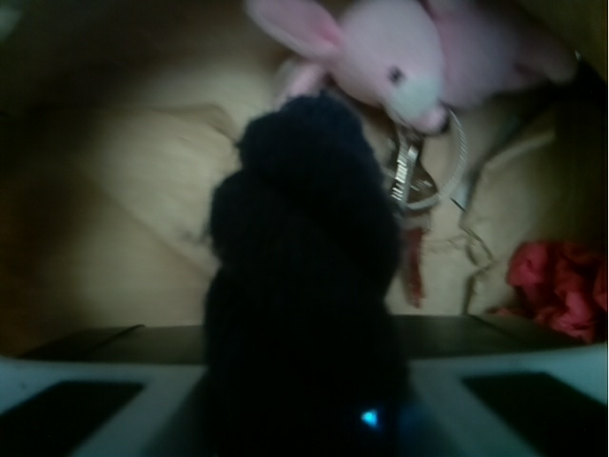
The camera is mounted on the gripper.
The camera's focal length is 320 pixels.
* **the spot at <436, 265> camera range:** 14.6 cm.
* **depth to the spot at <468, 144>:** 13.7 cm.
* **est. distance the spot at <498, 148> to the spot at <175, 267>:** 15.4 cm.
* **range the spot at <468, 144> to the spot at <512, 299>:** 7.8 cm.
